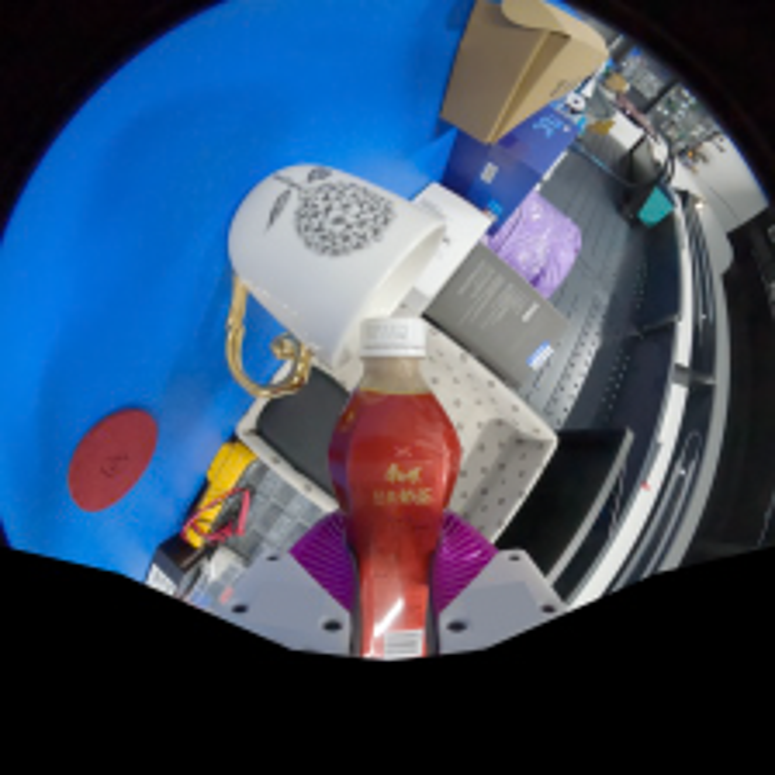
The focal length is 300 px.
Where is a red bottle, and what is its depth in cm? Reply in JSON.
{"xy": [392, 454], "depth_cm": 9.2}
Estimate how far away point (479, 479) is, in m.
0.428
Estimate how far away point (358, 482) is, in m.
0.096
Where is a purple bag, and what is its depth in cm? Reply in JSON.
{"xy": [538, 240], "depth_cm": 41.6}
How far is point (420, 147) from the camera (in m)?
0.212
